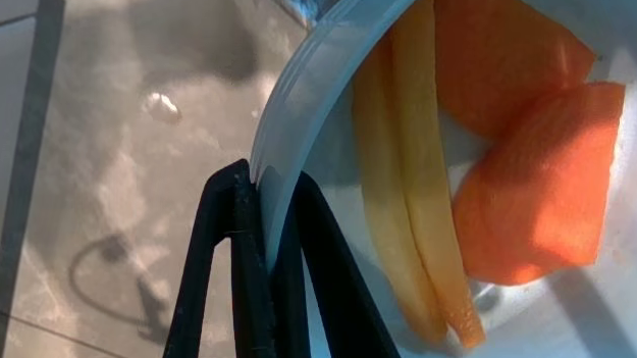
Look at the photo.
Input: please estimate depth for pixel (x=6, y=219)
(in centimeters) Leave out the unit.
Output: 65.7
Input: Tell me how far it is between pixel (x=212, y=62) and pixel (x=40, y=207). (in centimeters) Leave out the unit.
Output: 23.8
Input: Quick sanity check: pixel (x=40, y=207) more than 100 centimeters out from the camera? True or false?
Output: false
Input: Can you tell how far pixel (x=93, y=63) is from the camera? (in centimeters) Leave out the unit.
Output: 59.5
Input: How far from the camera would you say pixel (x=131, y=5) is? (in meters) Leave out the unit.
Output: 0.577
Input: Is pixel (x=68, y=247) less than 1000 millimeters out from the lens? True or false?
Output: true
